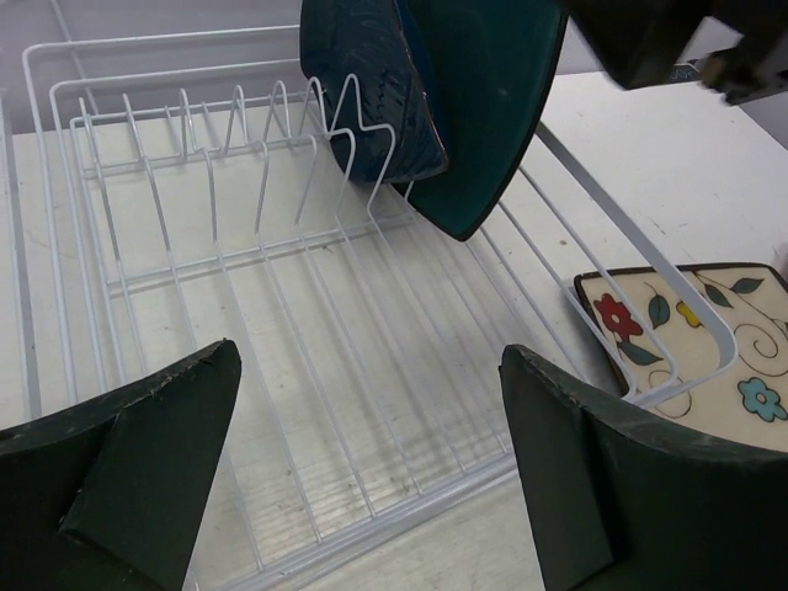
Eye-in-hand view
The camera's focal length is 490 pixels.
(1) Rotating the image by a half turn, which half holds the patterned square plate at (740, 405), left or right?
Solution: left
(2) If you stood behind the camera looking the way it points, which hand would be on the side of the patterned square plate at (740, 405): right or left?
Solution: right
